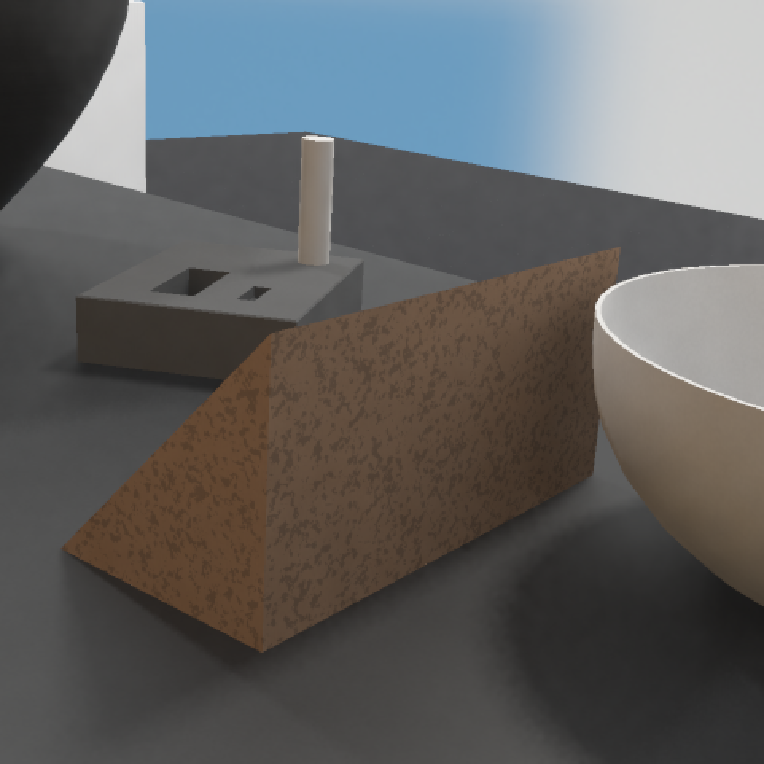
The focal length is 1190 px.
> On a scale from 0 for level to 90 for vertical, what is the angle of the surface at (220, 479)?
90 degrees
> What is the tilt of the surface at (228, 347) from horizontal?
90 degrees
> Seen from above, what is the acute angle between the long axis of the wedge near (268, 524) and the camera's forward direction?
39 degrees
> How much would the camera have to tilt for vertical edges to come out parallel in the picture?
18 degrees
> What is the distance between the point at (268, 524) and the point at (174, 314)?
14.9 cm
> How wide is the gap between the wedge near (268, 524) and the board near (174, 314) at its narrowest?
3.7 cm
